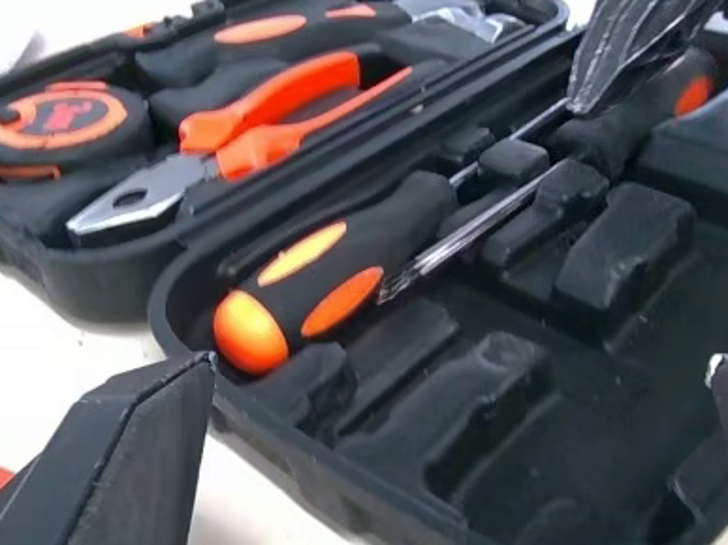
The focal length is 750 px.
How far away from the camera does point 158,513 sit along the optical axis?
0.080 m

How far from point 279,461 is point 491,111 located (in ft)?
0.523

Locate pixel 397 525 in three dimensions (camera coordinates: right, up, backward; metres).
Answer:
(0.006, -0.047, -0.134)

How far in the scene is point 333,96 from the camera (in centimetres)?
28.8

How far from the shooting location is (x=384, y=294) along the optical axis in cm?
20.2

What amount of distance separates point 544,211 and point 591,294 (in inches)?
1.48

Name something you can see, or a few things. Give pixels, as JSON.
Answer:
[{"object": "screwdriver", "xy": [634, 102]}]

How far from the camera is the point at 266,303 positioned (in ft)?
0.603

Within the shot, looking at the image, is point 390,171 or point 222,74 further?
point 222,74

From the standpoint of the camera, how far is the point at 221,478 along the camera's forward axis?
174 mm

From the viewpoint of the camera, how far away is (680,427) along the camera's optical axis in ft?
0.558

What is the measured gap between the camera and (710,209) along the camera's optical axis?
229mm

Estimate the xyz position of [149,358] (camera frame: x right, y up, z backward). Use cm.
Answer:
(-5.9, -2.4, -20.8)

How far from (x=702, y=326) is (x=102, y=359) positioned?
16.5 centimetres

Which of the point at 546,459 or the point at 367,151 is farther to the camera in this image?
the point at 367,151

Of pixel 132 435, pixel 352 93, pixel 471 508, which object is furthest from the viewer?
pixel 352 93

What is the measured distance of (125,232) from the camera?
0.728 ft

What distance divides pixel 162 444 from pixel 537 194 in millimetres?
165
